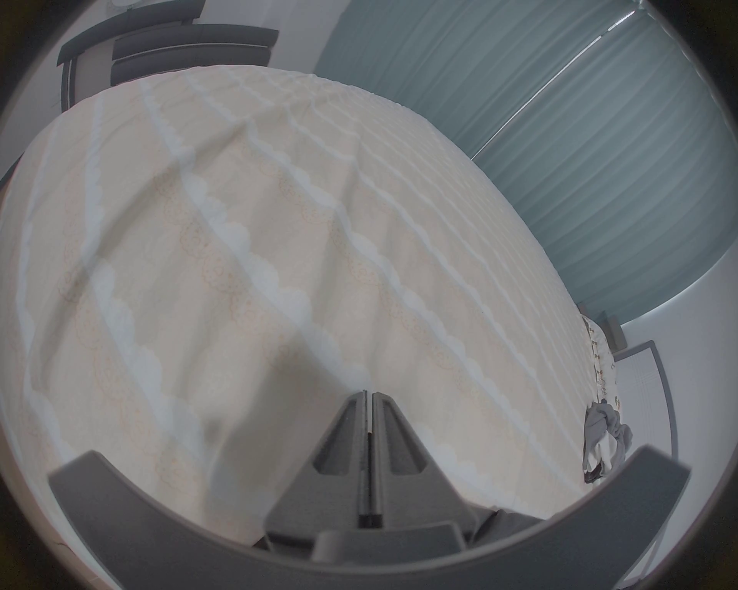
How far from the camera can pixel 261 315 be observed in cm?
9.4

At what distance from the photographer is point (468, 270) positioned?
0.733ft

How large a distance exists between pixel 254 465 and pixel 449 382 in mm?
133

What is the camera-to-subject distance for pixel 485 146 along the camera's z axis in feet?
3.19

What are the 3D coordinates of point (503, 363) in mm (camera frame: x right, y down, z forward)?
(144, 73, 183)

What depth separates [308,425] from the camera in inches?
3.25

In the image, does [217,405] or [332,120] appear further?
[332,120]

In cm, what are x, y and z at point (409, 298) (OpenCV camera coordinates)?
(3.1, 0.3, 15.2)

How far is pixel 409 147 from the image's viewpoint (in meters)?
0.34

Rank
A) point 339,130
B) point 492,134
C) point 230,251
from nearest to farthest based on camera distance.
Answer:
point 230,251
point 339,130
point 492,134

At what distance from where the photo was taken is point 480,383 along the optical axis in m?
0.15

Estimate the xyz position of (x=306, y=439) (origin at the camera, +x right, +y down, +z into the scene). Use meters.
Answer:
(-0.030, 0.068, 0.079)

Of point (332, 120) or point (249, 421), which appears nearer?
point (249, 421)

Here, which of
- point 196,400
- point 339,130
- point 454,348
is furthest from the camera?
point 339,130

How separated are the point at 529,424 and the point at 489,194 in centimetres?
67.2

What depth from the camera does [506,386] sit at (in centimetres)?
17.0

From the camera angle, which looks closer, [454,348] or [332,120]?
[454,348]

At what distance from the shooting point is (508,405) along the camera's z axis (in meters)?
0.16

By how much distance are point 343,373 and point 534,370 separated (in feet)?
0.91

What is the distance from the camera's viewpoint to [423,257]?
7.31 inches

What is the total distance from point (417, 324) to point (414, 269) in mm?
50

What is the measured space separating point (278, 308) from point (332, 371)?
0.04m

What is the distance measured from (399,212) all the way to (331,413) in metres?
0.19
